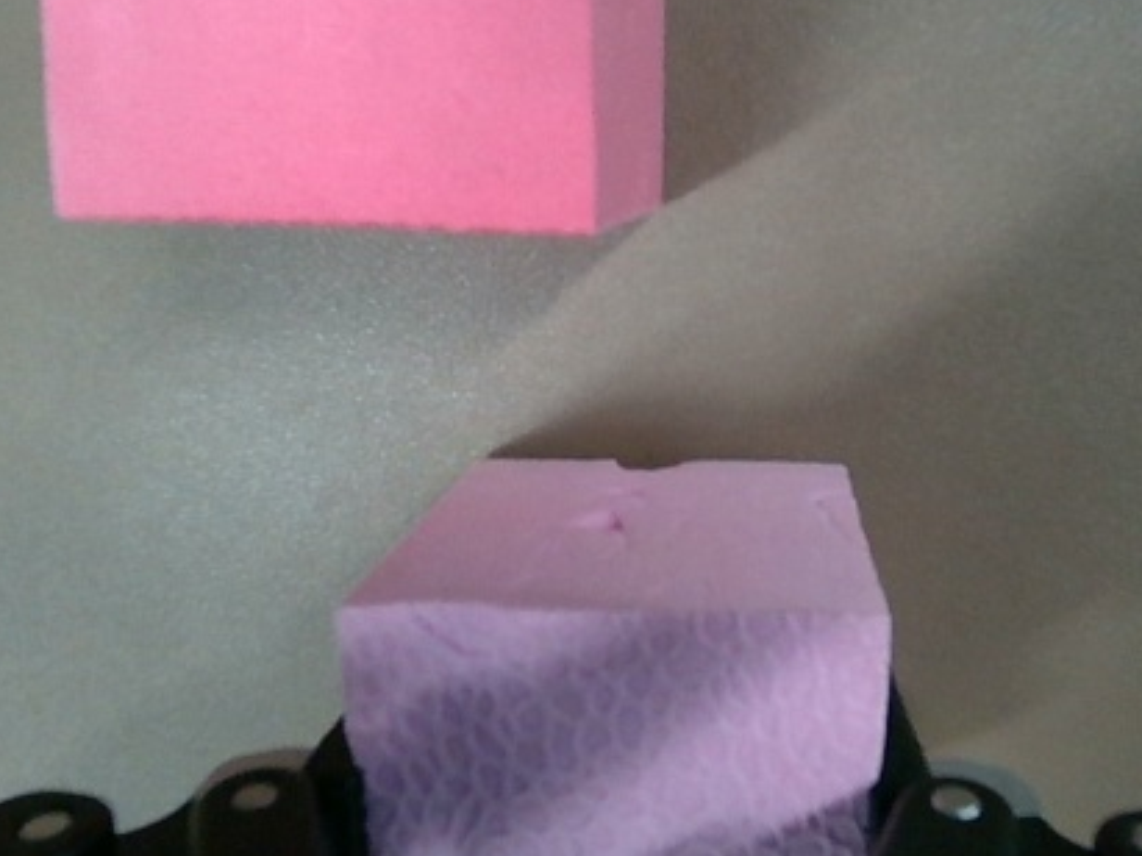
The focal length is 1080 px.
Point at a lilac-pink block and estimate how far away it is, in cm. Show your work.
Position in the image: (621, 671)
Edge pixels: (348, 719), (884, 719)
Apparent span = 884 - 348 = 536 px
Actual span ~ 6.0 cm
Depth = focal length * actual span / apparent span = 1080 * 6.0 / 536 = 12.1 cm
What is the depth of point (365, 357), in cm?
17.9
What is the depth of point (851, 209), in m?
0.17
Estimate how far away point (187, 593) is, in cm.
18.8
